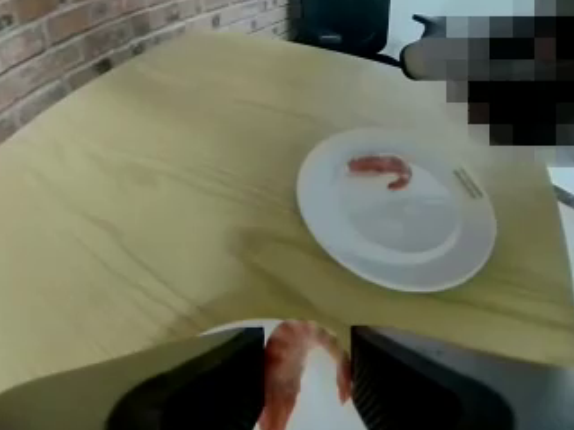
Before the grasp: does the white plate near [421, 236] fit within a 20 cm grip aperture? yes
